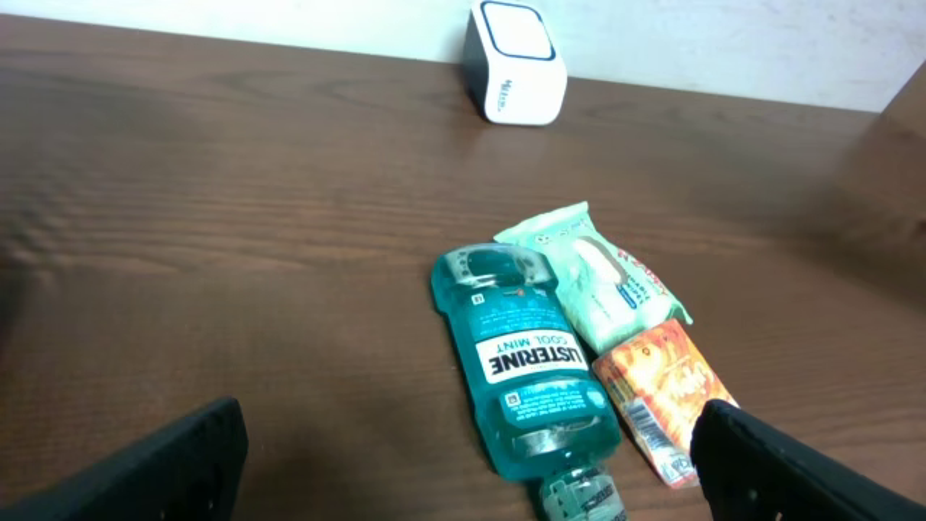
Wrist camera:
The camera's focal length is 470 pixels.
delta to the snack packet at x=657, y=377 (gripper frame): Right by 0.098 m / down by 0.085 m / forward by 0.118 m.
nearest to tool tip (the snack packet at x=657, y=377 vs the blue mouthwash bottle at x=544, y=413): The blue mouthwash bottle.
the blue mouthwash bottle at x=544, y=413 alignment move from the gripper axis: Right by 0.036 m / down by 0.082 m.
